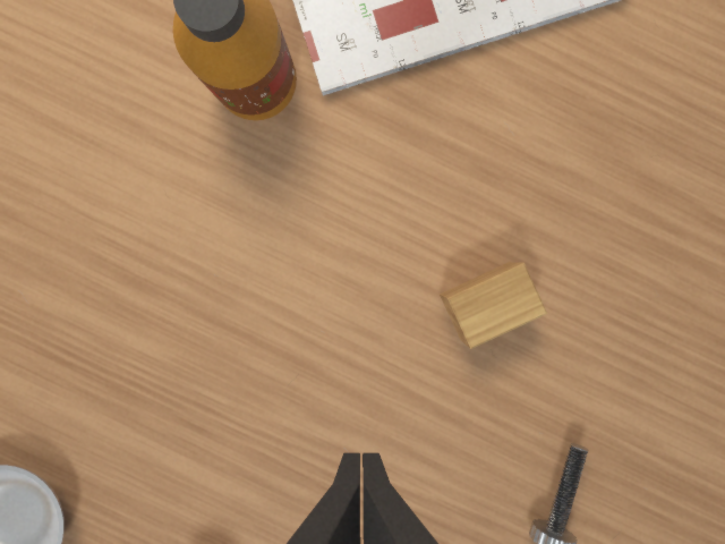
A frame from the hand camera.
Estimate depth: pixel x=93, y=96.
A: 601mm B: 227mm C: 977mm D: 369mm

D

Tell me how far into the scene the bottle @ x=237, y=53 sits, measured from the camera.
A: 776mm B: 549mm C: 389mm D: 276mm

D

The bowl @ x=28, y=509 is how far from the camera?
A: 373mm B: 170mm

A

